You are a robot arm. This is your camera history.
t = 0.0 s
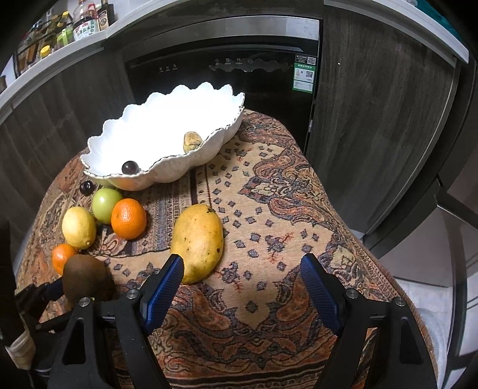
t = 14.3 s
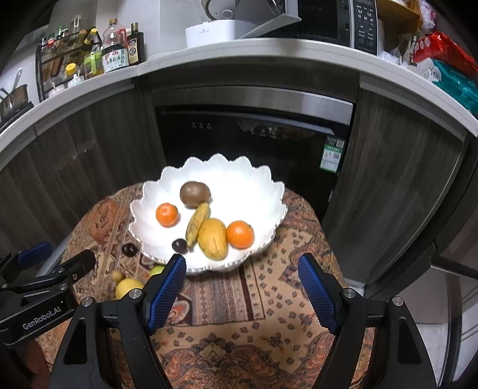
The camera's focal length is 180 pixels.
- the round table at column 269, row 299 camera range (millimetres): 246
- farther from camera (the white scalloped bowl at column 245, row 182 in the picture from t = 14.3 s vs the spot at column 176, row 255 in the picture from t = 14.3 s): white scalloped bowl at column 245, row 182 in the picture from t = 14.3 s
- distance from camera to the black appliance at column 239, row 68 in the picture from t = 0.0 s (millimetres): 339
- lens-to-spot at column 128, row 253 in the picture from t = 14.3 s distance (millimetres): 294
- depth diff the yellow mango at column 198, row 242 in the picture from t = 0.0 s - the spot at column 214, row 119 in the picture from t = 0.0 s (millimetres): -151
